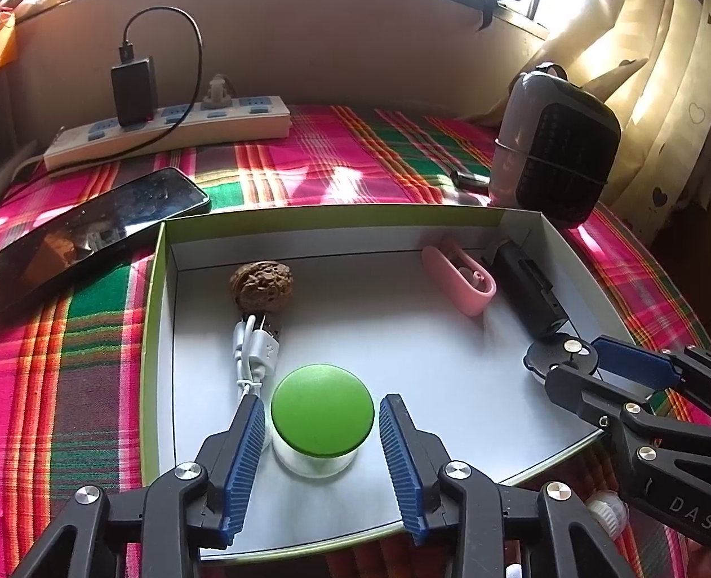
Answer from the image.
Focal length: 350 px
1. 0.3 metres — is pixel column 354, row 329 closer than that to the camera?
yes
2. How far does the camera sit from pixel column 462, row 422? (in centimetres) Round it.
14 centimetres
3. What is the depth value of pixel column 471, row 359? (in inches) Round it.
7 inches
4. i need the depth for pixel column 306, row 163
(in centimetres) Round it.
28 centimetres
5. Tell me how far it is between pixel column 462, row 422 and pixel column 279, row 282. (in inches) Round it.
4 inches
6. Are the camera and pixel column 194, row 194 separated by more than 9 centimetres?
yes
